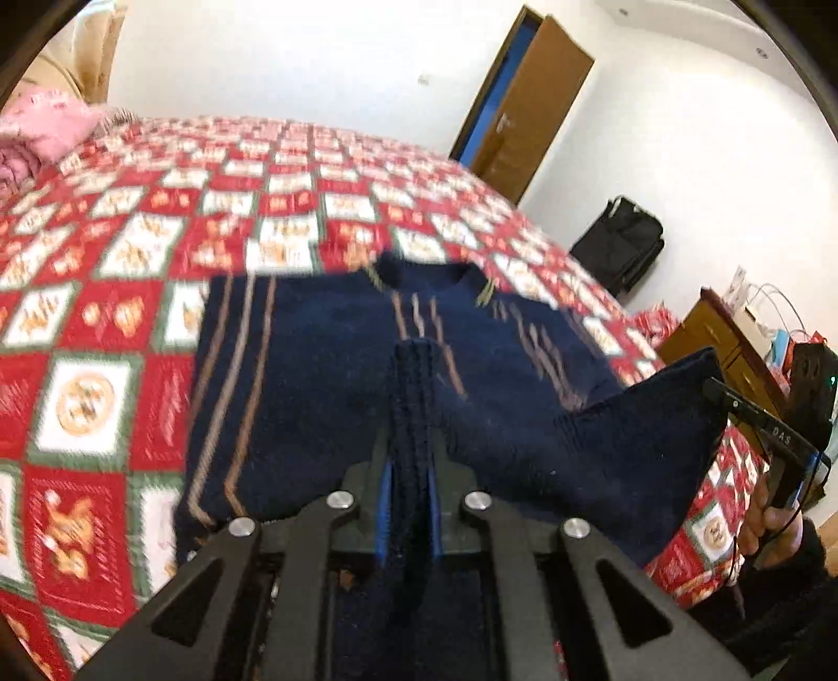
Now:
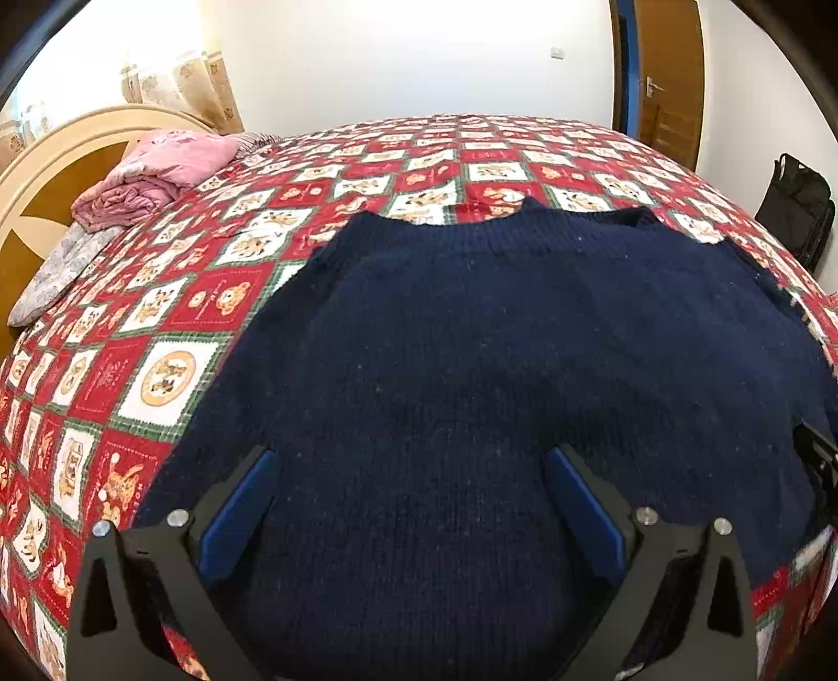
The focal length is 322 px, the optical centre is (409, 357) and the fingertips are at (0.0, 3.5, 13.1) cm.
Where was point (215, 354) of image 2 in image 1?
[132, 377]
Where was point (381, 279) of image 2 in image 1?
[274, 319]
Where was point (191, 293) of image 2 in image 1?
[81, 304]
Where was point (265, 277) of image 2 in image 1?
[157, 295]
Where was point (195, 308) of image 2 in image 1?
[92, 324]
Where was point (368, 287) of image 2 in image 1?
[267, 328]
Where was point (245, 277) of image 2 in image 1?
[136, 293]
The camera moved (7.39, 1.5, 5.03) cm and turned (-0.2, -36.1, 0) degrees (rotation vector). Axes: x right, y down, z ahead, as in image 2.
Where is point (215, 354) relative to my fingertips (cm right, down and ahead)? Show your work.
Same point in image 1: (132, 377)
Lens distortion: too large to triangulate
Estimated depth ≈ 19.6 cm
Right of the camera ≈ -13.6 cm
Down from the camera ≈ -0.2 cm
From the fingertips = (right, down, depth) - fingertips = (-13.6, -0.2, 19.6) - (0.0, 3.5, 13.1) = (-13.6, -3.7, 6.5) cm
Between the fingers? no
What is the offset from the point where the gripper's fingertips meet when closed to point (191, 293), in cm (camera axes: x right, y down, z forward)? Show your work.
Same point in image 1: (81, 304)
Lens distortion: too large to triangulate
Estimated depth ≈ 25.6 cm
Right of the camera ≈ -21.2 cm
Down from the camera ≈ -6.2 cm
From the fingertips = (right, down, depth) - fingertips = (-21.2, -6.2, 25.6) - (0.0, 3.5, 13.1) = (-21.2, -9.7, 12.5) cm
Between the fingers? no
